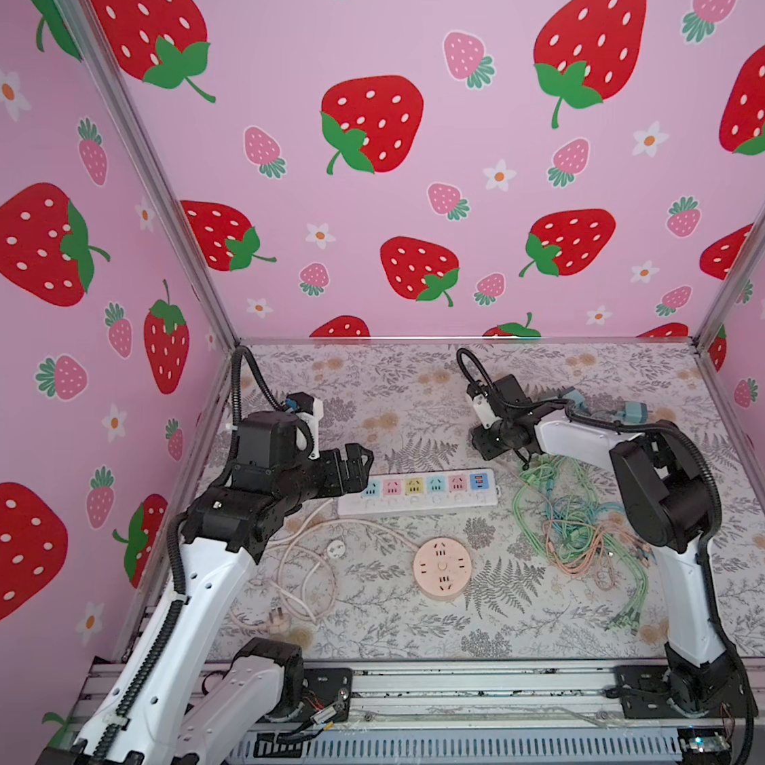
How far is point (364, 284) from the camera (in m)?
1.156
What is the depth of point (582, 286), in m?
1.161
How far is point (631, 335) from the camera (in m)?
1.284
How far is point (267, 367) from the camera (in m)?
1.197
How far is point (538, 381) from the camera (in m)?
1.167
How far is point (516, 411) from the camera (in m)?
0.840
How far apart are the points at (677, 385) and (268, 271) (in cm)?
97.7
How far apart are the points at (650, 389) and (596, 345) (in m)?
0.170
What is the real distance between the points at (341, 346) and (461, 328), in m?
0.308
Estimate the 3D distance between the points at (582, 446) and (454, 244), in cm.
58.2
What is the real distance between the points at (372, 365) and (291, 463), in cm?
61.8
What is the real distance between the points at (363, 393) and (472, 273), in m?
0.372
